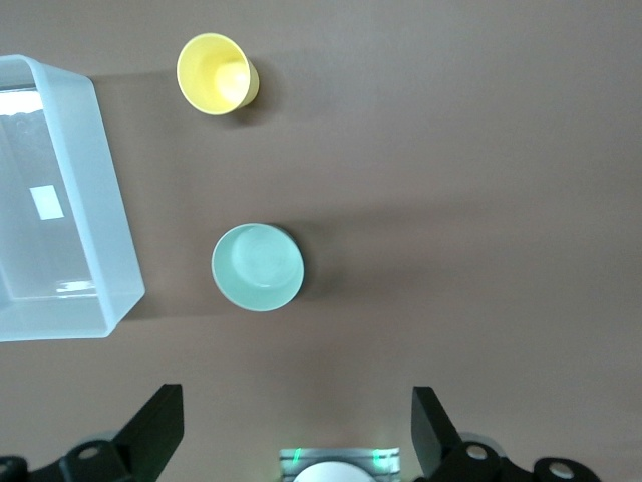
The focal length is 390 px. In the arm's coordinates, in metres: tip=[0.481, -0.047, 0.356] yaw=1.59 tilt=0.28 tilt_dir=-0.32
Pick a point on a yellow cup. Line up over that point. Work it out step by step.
Yellow cup: pixel (217, 75)
Spot straight below the gripper: (341, 196)
Error right in the picture ≈ -0.151 m
Error up in the picture ≈ 0.149 m
Picture right, in the arm's axes = (cos(yaw), sin(yaw)) = (cos(1.59), sin(1.59)) = (-0.019, 1.000)
Picture up, in the arm's axes = (-sin(yaw), cos(yaw)) = (-1.000, -0.019)
Move = error right × picture right + error up × picture up = -0.151 × (-0.019, 1.000) + 0.149 × (-1.000, -0.019) = (-0.146, -0.154) m
New position = tip + move = (0.481, -0.047) + (-0.146, -0.154) = (0.335, -0.201) m
Length of the move = √((-0.146)² + (-0.154)²) = 0.212 m
Already lined up (within 0.02 m)? 0.212 ≥ 0.02, so no
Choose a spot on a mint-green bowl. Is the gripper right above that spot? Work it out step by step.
Mint-green bowl: pixel (257, 260)
Spot straight below the gripper: (341, 196)
Error right in the picture ≈ -0.120 m
Error up in the picture ≈ -0.093 m
Picture right, in the arm's axes = (cos(yaw), sin(yaw)) = (cos(1.59), sin(1.59)) = (-0.019, 1.000)
Picture up, in the arm's axes = (-sin(yaw), cos(yaw)) = (-1.000, -0.019)
Move = error right × picture right + error up × picture up = -0.120 × (-0.019, 1.000) + (-0.093) × (-1.000, -0.019) = (0.095, -0.118) m
New position = tip + move = (0.481, -0.047) + (0.095, -0.118) = (0.576, -0.165) m
Length of the move = √(0.095² + (-0.118)²) = 0.151 m
Lined up (within 0.02 m)? 0.151 ≥ 0.02, so no
